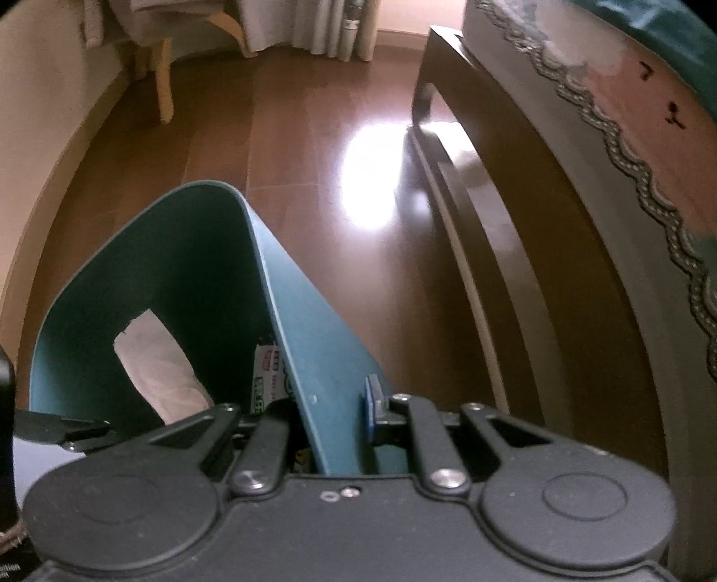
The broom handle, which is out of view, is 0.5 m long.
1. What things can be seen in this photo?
A gripper, a blue-green bin with some litter in it, a shiny wooden floor, a bed with patterned bedding, curtains and a piece of furniture with wooden legs.
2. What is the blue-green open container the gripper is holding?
A trash bin
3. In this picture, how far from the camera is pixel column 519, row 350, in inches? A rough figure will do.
16
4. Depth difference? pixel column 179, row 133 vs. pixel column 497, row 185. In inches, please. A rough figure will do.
9
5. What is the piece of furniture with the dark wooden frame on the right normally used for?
Sleeping on
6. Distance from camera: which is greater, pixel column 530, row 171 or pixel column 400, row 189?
pixel column 400, row 189
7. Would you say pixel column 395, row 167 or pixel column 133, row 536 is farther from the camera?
pixel column 395, row 167
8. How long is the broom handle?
0.5 m
